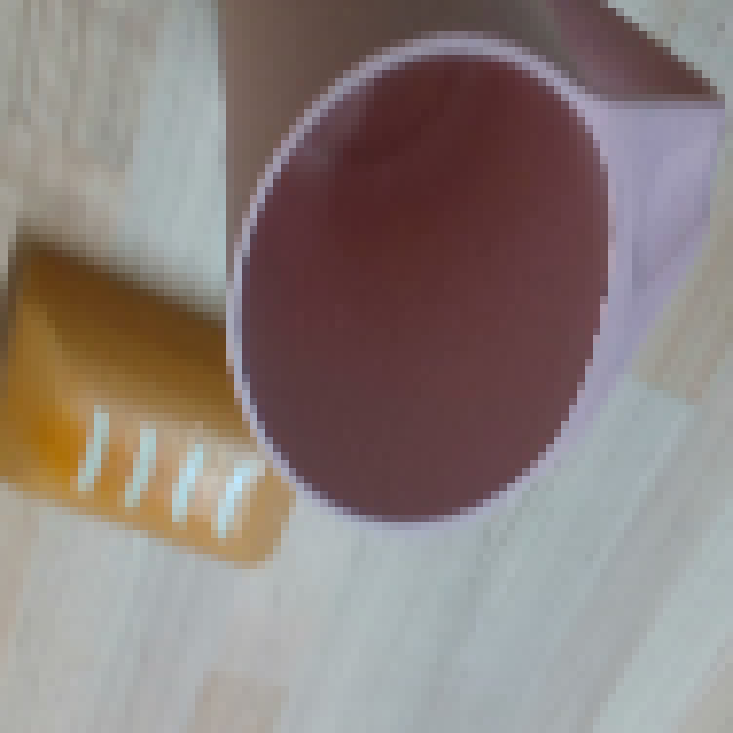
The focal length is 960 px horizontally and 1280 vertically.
the empty mug seen at (440, 276) depth (from camera) ... 241 millimetres
depth of the point at (214, 50) ... 262 millimetres
closest to lens, the point at (105, 105) or the point at (331, 35) ... the point at (331, 35)
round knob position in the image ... not in view
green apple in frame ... no
